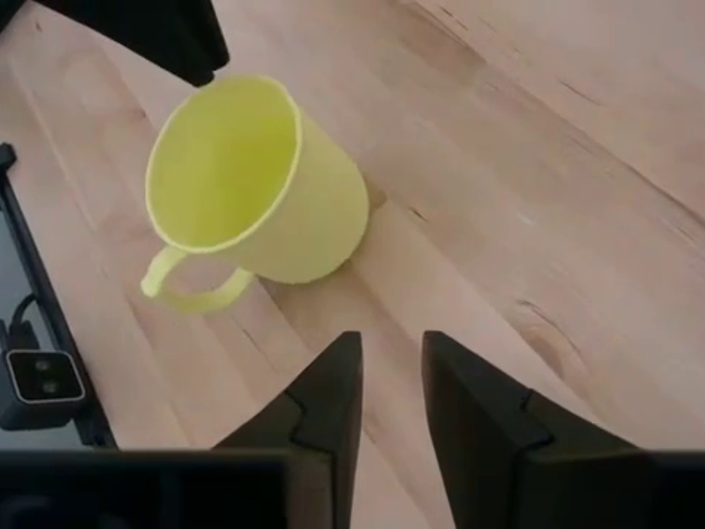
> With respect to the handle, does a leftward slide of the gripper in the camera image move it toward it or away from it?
toward it
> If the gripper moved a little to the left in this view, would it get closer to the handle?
yes
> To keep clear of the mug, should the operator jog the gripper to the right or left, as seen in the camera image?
right
